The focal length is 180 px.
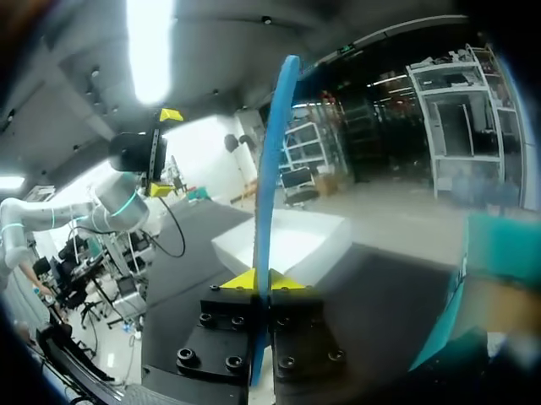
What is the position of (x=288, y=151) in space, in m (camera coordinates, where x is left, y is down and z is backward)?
(-0.605, -1.369, -4.403)

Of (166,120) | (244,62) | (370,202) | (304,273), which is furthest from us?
(244,62)

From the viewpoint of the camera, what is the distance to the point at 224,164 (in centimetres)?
471.4

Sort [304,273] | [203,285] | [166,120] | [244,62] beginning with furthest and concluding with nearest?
[244,62] > [203,285] > [304,273] > [166,120]

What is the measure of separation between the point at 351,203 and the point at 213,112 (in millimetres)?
4310

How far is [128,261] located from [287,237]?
2.32m

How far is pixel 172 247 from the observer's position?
3.306 ft

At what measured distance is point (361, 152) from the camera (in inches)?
150.67

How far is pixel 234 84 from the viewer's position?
3.82m

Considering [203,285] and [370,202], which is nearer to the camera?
[203,285]

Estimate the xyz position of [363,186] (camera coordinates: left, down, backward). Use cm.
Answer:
(-192.7, -36.8, -308.7)

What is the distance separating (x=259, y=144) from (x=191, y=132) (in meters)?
2.01

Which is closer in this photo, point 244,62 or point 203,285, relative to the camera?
point 203,285

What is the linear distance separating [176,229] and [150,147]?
1.32 meters

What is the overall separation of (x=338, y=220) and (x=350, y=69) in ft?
13.73

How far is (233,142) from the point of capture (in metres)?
4.70

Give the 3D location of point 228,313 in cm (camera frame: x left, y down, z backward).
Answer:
(1.6, 4.9, -6.8)

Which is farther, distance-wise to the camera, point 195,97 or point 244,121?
point 244,121

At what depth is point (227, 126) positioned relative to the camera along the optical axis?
4.72 meters

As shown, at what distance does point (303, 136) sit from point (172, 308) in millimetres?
4132

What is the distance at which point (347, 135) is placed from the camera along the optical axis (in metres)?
3.32

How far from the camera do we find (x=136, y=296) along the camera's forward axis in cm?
133.2

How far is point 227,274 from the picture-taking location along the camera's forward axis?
56.2 centimetres
